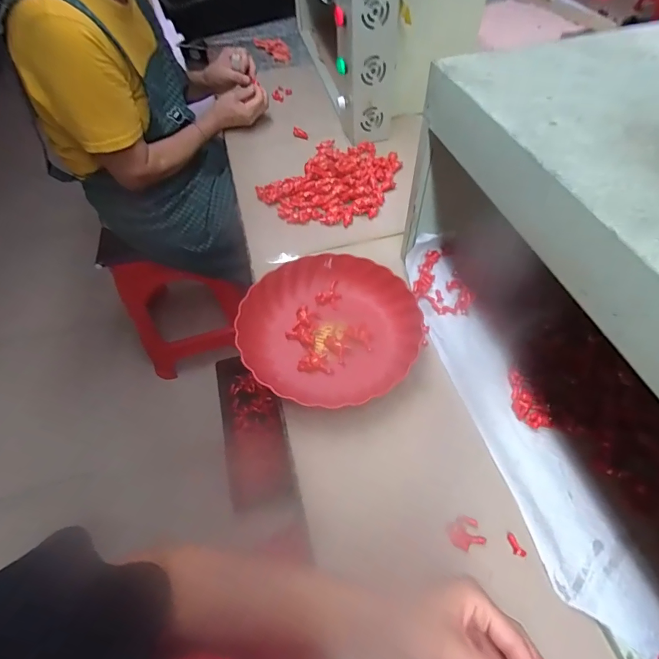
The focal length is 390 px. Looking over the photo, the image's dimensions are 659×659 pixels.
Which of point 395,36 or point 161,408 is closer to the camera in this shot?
point 395,36

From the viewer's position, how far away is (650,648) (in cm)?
33.7

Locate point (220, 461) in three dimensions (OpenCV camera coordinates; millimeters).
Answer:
(-316, 380, 1123)

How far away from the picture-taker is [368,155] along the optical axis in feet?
2.61

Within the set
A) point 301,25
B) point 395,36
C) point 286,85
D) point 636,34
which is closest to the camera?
point 636,34

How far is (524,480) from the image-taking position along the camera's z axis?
430 mm

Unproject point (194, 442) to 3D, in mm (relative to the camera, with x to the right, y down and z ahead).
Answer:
(-461, 384, 1325)

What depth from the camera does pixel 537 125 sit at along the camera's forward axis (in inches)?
12.79

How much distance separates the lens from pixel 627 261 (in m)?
0.25

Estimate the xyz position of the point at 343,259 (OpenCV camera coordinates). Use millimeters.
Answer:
(21, -106, 587)

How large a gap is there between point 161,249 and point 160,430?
628 mm

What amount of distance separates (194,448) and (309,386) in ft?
2.47

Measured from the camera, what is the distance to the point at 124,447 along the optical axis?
1239 mm

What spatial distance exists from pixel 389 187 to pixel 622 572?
63.9 cm

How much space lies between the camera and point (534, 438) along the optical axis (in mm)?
447

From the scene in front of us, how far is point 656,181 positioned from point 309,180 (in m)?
0.56

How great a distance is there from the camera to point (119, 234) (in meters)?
0.96

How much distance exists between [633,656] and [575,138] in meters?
0.44

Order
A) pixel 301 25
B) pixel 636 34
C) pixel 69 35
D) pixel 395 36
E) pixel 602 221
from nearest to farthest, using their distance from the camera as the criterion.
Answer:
pixel 602 221, pixel 636 34, pixel 69 35, pixel 395 36, pixel 301 25

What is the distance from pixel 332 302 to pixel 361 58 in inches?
17.91

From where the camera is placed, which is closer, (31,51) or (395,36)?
(31,51)

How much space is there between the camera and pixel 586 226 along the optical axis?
0.894ft

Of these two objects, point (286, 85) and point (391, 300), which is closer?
point (391, 300)
